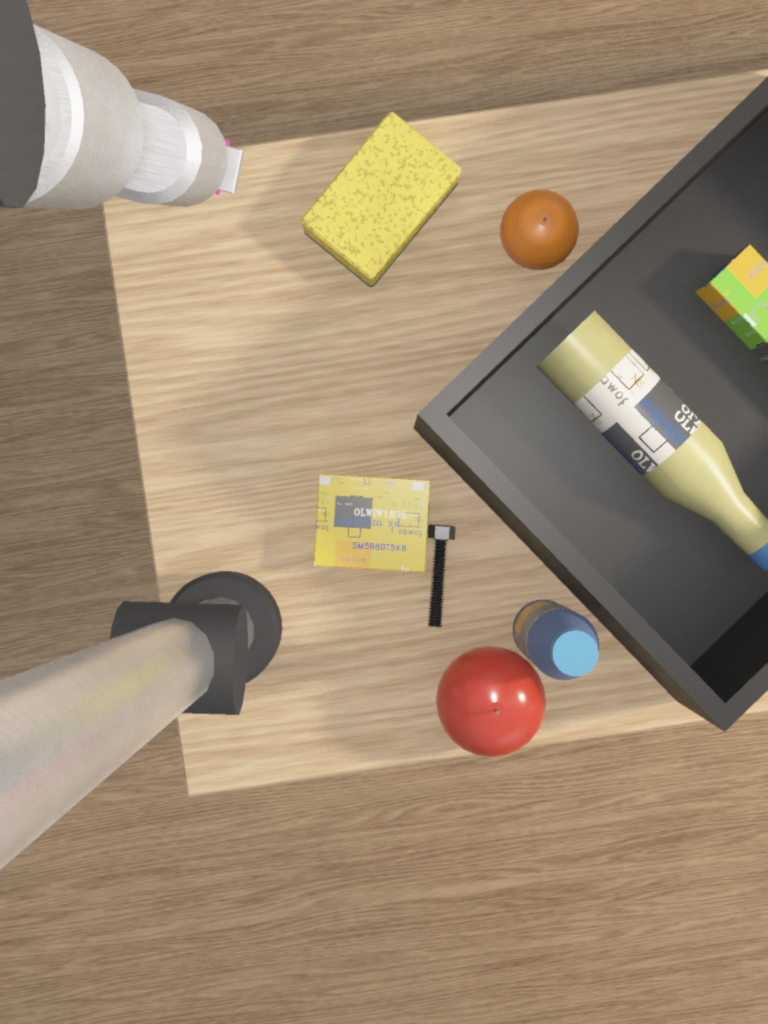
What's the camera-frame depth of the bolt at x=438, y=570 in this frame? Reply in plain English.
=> The range from the camera to the bolt at x=438, y=570 is 82.8 centimetres.
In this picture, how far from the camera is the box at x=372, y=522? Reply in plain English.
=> Along the camera's viewing axis, the box at x=372, y=522 is 81.4 centimetres out.
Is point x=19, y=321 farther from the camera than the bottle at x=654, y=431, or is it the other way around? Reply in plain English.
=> Seen from the camera, of point x=19, y=321 and the bottle at x=654, y=431 the further one is point x=19, y=321.
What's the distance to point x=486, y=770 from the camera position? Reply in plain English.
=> Point x=486, y=770 has a depth from the camera of 152.6 centimetres.
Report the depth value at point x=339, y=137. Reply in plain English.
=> As far as I can tell, point x=339, y=137 is 84.4 centimetres from the camera.
